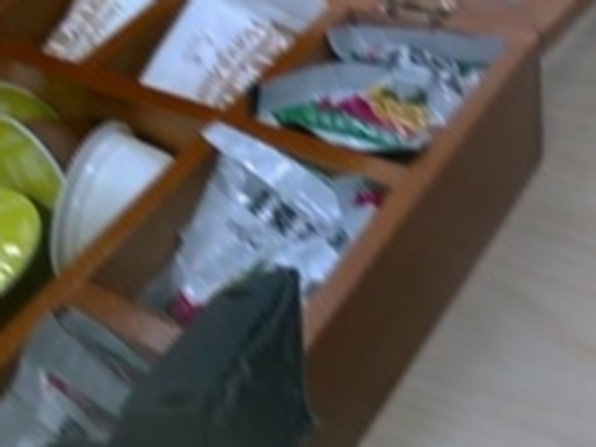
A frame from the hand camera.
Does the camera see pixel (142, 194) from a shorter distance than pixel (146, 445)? no
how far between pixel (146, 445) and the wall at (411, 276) ~12.9 centimeters
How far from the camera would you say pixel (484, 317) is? ~21.5 centimeters
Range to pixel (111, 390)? ~19.1 centimeters
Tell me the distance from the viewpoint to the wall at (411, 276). ~19.3 centimeters
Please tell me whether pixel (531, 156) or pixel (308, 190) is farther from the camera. pixel (531, 156)
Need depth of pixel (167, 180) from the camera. ~21.2 centimeters
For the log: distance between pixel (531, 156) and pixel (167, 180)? ~11.4 centimeters
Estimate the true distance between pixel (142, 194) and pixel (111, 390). ~5.2 centimeters
